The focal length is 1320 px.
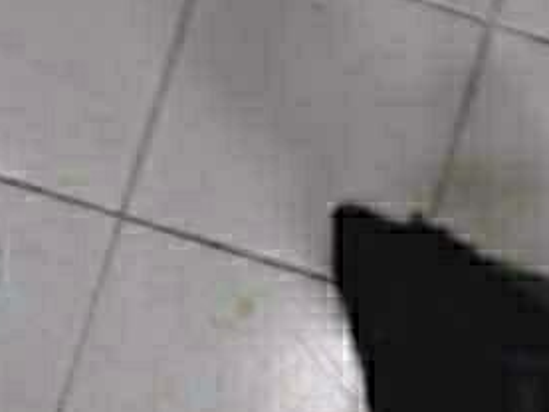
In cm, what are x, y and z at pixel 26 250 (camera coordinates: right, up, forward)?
(-23.0, -4.2, 120.7)

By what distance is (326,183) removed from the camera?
1244mm

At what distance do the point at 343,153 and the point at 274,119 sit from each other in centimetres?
7.3

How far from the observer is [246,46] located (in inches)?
48.70

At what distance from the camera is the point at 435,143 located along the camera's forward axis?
1.260m

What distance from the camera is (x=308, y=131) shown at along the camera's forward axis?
48.94 inches

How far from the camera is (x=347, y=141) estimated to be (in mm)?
1248

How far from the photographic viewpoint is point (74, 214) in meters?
1.212

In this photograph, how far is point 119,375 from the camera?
1.215 meters

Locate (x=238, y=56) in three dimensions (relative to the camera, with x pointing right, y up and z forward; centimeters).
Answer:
(-3.4, 14.1, 123.6)

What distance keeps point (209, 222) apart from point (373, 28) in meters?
0.243

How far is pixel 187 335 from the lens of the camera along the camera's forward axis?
4.017 feet

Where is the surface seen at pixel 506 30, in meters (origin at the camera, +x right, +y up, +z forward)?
(0.222, 0.168, 1.272)

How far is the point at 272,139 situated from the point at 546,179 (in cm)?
26.6

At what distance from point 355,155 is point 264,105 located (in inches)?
3.88

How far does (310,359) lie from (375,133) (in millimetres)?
223

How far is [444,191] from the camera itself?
1260mm

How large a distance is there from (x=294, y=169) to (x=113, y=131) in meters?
0.173
